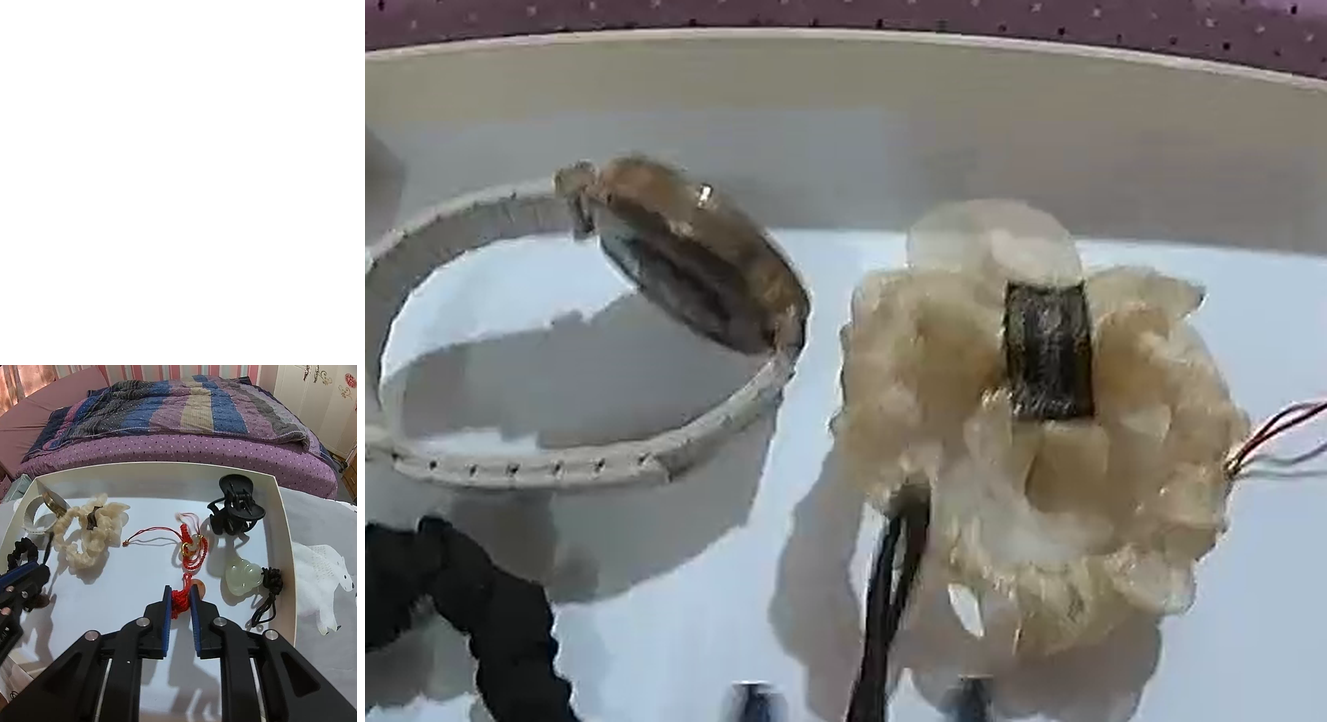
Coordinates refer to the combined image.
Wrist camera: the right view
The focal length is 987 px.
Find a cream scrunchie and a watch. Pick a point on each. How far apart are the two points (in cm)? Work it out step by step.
Cream scrunchie: at (1044, 451), depth: about 16.3 cm
Watch: at (575, 366), depth: about 17.5 cm
Gap in the image plane: about 8.4 cm
Depth gap = 17.5 - 16.3 = 1.2 cm
Distance = sqrt(gap in the image plane^2 + depth gap^2) = sqrt(8.4^2 + 1.2^2) = 8.5 cm
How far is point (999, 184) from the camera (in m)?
0.196
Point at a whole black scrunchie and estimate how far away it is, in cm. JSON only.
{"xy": [399, 715], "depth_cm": 14.4}
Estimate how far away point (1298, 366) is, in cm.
19.1
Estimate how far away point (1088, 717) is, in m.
0.155
